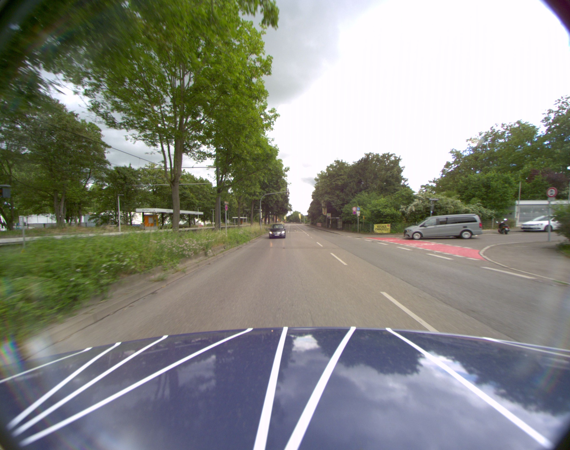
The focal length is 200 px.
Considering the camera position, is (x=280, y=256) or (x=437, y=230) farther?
(x=437, y=230)

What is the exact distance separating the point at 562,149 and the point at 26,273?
5740 cm

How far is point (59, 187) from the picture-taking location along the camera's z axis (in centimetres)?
1738

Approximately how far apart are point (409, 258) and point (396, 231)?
1431 cm

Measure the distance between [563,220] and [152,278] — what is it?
1650 cm

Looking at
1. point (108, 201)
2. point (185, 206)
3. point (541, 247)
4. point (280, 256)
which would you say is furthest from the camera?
point (185, 206)

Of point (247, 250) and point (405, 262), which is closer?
point (405, 262)

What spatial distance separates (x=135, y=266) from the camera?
525cm

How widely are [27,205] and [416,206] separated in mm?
40474

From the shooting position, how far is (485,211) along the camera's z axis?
20424 mm

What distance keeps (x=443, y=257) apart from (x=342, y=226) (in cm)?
2961

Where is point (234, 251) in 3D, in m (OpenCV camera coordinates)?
(-3.21, 1.51, 12.34)

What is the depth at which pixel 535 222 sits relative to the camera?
17.9 m

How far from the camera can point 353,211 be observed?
27174mm

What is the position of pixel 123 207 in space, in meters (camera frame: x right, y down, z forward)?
(-21.55, -2.57, 26.46)

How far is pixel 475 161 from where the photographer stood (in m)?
46.1

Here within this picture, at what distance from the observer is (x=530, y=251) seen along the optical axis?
10.3 metres

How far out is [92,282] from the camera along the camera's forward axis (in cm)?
407

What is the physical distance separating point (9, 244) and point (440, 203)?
33.4 m

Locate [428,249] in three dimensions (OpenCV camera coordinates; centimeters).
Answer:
(912, 141, 1284)

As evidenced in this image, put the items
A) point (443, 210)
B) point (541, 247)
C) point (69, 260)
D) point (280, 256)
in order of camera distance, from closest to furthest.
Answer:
point (69, 260) → point (280, 256) → point (541, 247) → point (443, 210)

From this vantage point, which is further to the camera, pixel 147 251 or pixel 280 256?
pixel 280 256

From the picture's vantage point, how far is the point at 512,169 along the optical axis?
1540 inches
